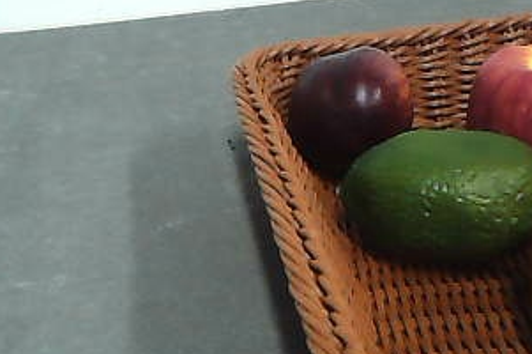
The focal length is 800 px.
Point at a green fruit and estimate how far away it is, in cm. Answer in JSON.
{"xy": [448, 195], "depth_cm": 30.7}
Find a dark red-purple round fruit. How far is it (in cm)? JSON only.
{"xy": [349, 103], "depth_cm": 37.7}
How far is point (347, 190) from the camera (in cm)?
34.5
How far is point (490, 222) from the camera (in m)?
0.304
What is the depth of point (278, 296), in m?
0.349
